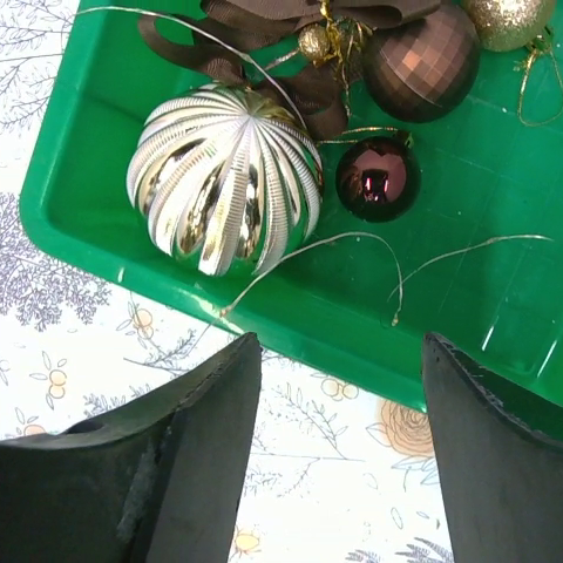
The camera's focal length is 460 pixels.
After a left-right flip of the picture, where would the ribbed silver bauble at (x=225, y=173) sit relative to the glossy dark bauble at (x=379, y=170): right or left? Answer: right
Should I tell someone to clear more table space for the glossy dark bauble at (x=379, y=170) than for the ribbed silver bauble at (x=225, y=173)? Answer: no
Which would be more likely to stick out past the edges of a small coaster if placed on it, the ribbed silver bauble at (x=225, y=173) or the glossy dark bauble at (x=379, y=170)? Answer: the ribbed silver bauble
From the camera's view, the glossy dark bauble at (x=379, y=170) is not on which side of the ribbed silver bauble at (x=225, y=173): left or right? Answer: left
